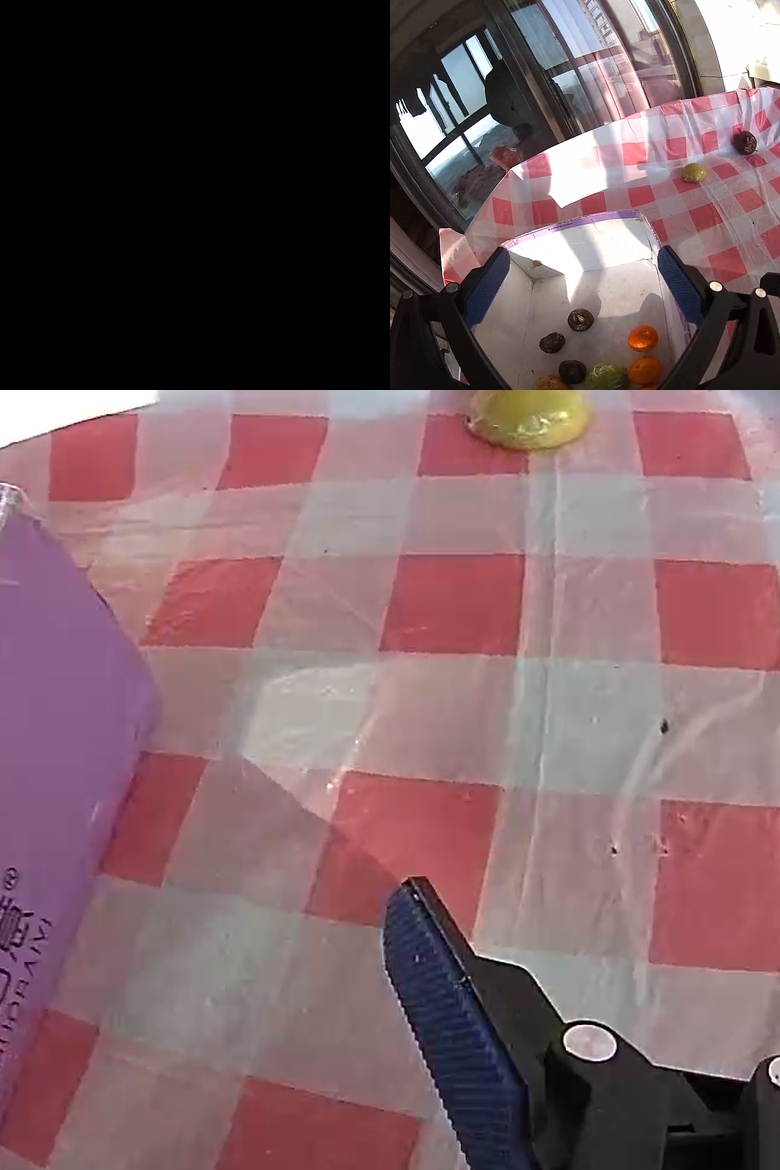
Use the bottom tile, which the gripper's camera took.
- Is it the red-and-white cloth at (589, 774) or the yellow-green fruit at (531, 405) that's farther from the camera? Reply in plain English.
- The yellow-green fruit, it's more distant.
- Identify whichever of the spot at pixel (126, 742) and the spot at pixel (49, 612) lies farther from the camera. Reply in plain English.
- The spot at pixel (126, 742) is more distant.
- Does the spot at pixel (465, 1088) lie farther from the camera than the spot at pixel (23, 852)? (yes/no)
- No.
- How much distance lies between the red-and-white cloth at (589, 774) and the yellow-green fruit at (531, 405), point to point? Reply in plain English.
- Best guess: 0.188 meters.
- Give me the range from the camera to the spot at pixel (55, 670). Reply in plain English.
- 0.223 meters, roughly.
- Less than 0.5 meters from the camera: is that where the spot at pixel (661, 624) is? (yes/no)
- Yes.
